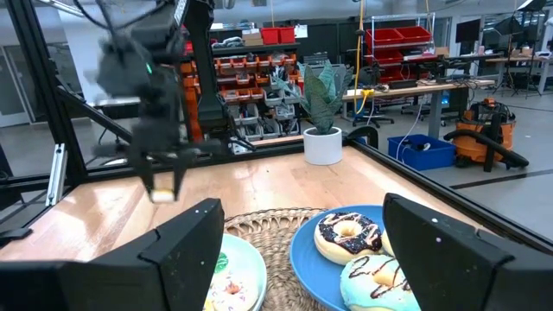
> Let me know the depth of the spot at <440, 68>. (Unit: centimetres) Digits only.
310.5
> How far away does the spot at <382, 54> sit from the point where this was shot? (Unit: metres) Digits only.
3.505
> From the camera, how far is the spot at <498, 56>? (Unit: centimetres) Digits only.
397.8
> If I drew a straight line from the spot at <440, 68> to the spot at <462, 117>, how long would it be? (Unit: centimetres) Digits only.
71.0
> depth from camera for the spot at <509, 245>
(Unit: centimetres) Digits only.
6.5
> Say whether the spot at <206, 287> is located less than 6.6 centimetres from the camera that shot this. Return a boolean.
False
